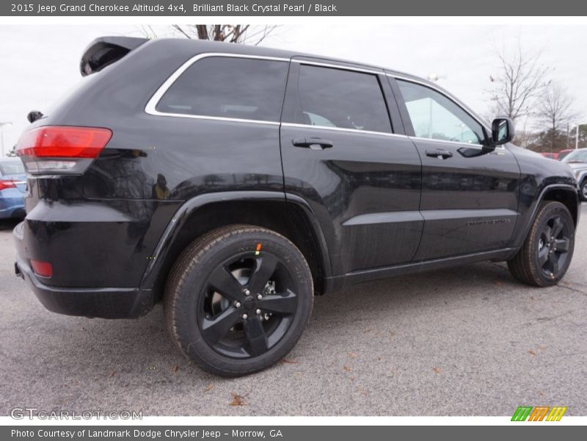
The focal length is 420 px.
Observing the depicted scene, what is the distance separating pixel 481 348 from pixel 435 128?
1.61m

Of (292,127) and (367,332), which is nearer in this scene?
(292,127)

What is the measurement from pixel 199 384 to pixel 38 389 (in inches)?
32.8

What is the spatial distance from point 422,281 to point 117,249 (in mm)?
3081

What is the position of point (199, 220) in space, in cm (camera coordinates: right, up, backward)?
(-52, 0, -229)

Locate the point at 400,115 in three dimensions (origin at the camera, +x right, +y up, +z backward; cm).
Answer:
(76, 74, -298)

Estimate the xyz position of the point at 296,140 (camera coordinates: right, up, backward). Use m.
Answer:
(0.02, 0.46, -2.39)

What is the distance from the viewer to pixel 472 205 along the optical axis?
127 inches

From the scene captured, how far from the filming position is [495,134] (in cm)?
342

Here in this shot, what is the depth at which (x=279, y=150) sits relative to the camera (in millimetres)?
2322

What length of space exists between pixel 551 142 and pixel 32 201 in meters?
37.4

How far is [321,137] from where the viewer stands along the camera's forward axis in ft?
8.18

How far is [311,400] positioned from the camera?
82.7 inches

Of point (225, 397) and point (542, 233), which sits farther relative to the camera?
point (542, 233)

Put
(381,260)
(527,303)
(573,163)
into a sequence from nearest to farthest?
(381,260) < (527,303) < (573,163)

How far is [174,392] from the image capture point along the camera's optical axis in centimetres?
219

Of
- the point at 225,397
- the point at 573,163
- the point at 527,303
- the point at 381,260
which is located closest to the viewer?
the point at 225,397

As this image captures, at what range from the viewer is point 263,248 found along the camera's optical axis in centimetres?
226

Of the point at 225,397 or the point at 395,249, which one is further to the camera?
the point at 395,249

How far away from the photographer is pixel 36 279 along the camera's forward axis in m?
2.05

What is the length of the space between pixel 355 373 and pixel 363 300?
132 centimetres

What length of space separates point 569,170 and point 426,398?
311 centimetres

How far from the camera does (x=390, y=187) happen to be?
273cm
